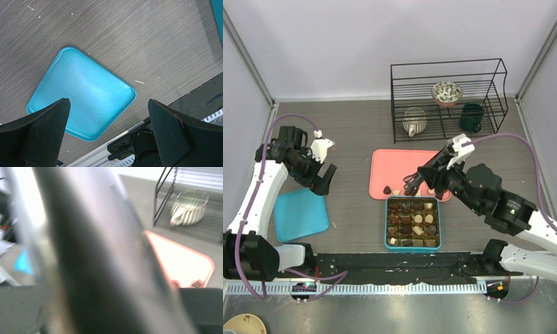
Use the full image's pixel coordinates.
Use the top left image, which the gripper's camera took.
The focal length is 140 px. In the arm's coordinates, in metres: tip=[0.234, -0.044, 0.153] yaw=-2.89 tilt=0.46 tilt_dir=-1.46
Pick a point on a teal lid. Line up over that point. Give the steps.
Teal lid: pixel (80, 87)
Spot straight below the gripper: (104, 65)
Offset right in the image ≈ -0.052 m
Offset up in the image ≈ -0.049 m
Image right, in the arm's axes = (cos(yaw), sin(yaw)) = (cos(-2.89), sin(-2.89)) = (-0.969, -0.249)
Image up, in the arm's axes = (-sin(yaw), cos(yaw)) = (0.249, -0.969)
Move = offset right · image right + offset up · image up = -0.052 · (-0.969, -0.249) + (-0.049) · (0.249, -0.969) = (0.038, 0.060) m
Target = tip + move = (0.234, -0.044) + (0.038, 0.060) = (0.272, 0.016) m
Length of the move = √(0.038² + 0.060²) = 0.071 m
Lined up before moving (within 0.02 m)? 0.071 ≥ 0.02, so no
